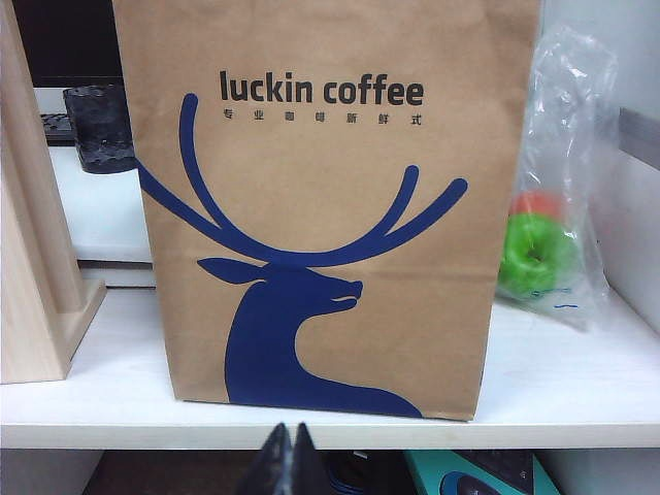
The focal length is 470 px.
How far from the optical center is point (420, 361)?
0.981 feet

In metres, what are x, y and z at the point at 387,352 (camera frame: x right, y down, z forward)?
(0.033, 0.068, 0.298)

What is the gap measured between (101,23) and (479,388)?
2.294 ft

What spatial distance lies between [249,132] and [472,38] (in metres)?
0.122

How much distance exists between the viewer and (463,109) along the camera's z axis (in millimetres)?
238

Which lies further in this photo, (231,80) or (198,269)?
(198,269)

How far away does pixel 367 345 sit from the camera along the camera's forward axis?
298 millimetres

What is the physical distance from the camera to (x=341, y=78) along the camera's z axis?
0.239m

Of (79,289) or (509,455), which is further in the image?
(509,455)

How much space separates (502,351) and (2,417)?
37.8 centimetres

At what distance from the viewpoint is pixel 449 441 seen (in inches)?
12.68

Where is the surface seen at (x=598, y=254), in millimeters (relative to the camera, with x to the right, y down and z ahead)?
(231, 7, 414)

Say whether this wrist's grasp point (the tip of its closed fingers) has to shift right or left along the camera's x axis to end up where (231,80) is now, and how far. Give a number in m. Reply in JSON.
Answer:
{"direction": "left", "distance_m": 0.045}

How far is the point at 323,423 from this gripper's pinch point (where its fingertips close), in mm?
239

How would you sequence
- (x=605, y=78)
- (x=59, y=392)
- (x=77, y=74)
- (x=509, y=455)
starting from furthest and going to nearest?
(x=77, y=74), (x=509, y=455), (x=605, y=78), (x=59, y=392)

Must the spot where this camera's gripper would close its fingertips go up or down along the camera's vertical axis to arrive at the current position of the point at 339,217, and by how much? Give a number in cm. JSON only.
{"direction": "up", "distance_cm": 5.4}

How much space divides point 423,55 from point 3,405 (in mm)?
365

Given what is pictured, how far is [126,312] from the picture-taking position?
43.2cm

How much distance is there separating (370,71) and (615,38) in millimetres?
369

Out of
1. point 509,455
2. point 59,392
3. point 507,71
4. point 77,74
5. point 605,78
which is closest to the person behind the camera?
point 507,71

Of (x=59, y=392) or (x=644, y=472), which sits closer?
(x=59, y=392)

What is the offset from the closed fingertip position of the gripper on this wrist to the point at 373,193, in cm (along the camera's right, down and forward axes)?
(3.0, -6.6, 16.2)

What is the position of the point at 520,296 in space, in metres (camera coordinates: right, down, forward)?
(0.170, 0.047, 0.435)

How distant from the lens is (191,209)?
0.272 metres

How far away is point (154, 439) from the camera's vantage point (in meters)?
0.327

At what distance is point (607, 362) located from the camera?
377mm

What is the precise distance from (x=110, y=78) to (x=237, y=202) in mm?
572
